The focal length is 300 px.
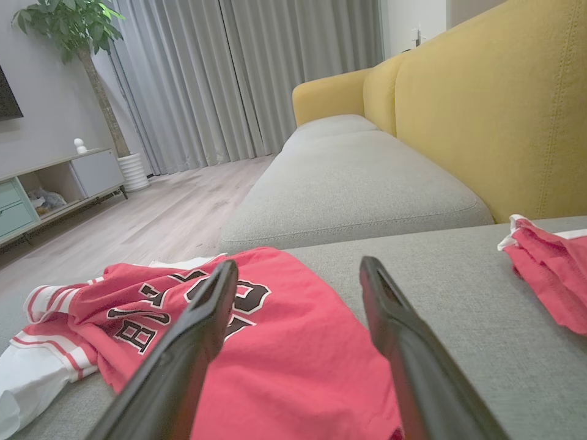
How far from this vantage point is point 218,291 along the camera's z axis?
88mm

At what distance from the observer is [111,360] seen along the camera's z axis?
23.5 centimetres

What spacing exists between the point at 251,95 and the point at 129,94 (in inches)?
56.54

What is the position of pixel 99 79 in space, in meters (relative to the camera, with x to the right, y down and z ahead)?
(-1.849, -1.336, 2.949)

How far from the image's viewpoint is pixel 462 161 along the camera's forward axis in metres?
0.720

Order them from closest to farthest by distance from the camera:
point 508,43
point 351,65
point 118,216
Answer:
1. point 508,43
2. point 118,216
3. point 351,65

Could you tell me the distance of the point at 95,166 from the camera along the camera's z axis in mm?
2587

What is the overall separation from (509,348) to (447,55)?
2.664 feet

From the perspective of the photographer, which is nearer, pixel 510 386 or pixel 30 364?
pixel 510 386

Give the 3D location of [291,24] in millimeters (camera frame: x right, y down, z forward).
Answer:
(-21, -2000, 3232)

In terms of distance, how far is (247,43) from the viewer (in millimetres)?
3328

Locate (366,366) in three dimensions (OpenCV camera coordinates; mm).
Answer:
(49, 98, 193)

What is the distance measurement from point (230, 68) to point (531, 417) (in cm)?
380.7

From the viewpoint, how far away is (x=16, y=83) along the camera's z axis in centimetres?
231.3

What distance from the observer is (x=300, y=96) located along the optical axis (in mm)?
2748

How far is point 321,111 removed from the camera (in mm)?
2723

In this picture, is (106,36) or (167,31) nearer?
(106,36)

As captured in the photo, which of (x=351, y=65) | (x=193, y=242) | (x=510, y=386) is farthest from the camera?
(x=351, y=65)

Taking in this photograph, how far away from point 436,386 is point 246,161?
11.843ft

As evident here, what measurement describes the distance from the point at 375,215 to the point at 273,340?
403 millimetres

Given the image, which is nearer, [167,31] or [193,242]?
[193,242]

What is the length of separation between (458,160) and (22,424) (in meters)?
0.864

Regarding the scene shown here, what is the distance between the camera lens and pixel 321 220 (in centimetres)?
59.3
